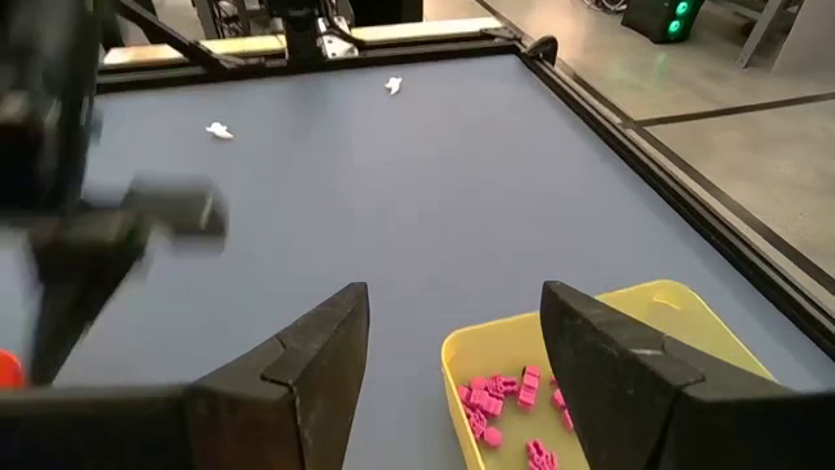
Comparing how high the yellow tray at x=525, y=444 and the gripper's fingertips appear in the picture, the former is lower.
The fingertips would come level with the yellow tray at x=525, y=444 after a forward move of 0.120 metres.
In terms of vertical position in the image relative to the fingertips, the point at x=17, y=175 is further up.
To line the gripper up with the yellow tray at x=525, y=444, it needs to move 0.062 metres to the right.
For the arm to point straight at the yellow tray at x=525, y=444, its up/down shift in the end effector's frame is 0.177 metres down.
